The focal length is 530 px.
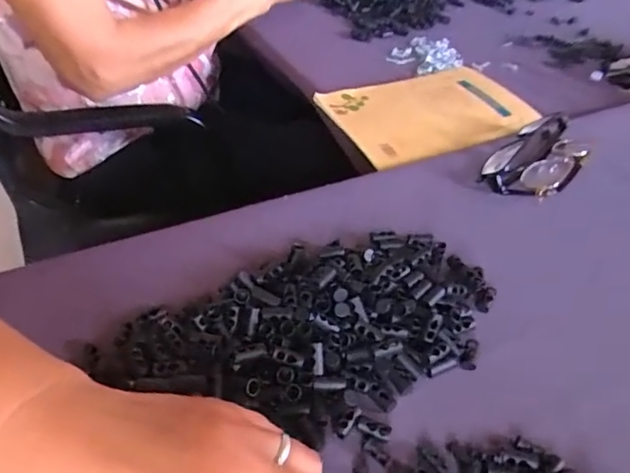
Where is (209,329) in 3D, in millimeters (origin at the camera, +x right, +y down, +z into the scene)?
(-63, 55, 317)

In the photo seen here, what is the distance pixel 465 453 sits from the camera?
284 mm

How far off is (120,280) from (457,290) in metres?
0.227

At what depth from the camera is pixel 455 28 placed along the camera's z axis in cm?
78.3

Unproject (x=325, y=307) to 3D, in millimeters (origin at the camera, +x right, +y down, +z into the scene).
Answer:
(6, 43, 322)

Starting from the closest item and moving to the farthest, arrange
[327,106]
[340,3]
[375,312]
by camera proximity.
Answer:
[375,312] < [327,106] < [340,3]

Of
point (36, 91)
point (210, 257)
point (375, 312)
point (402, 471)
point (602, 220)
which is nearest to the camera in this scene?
point (402, 471)

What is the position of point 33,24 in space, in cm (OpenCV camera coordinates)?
(-26.6, -20.1, 50.6)

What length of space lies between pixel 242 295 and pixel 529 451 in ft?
0.606

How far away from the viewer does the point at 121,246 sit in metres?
0.379

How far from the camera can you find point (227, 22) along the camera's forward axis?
607mm

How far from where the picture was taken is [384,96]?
58.1 centimetres

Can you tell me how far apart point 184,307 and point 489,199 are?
0.269m

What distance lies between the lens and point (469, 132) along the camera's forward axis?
54.6 cm

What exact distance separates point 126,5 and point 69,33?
0.139 meters

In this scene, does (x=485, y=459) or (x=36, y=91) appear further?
(x=36, y=91)

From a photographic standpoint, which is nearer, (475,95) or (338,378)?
(338,378)

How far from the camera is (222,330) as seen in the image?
12.47 inches

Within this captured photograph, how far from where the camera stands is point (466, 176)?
0.472 metres

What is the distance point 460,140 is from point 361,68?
0.245 meters

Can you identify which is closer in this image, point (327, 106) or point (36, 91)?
point (327, 106)

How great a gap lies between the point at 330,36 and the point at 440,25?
0.577 feet

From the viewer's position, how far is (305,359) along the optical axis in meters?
0.300
